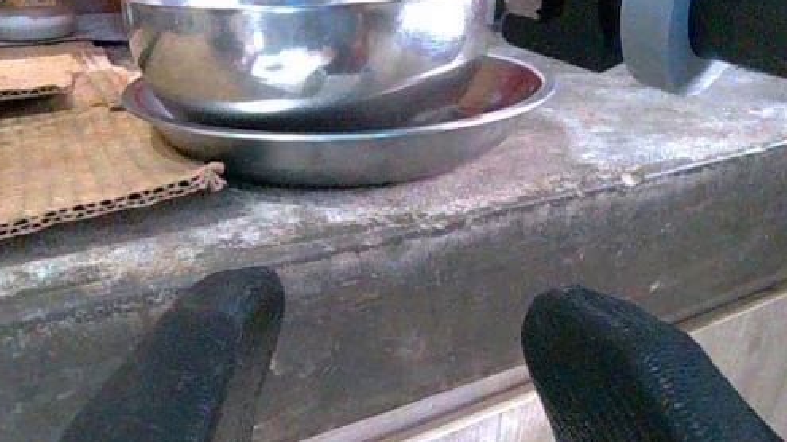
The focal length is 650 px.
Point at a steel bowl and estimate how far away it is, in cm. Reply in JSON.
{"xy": [269, 53], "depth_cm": 20.3}
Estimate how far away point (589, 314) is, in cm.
8.7
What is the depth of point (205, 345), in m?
0.072
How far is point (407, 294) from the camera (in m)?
0.218
